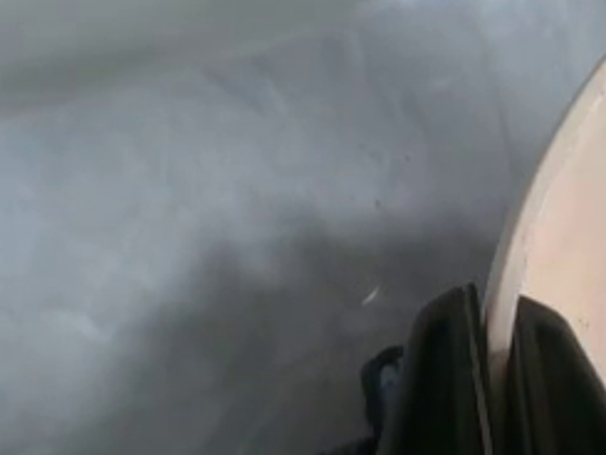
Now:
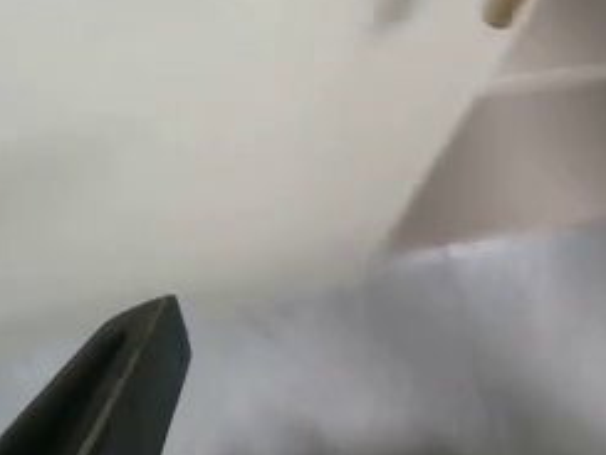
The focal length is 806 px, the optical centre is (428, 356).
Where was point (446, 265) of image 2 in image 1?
out of view
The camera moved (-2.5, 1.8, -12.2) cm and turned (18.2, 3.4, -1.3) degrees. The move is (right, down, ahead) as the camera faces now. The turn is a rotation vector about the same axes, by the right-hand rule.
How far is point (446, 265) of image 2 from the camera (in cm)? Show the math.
Match in image 1: out of view, so can't triangulate
Estimated depth: about 83.8 cm
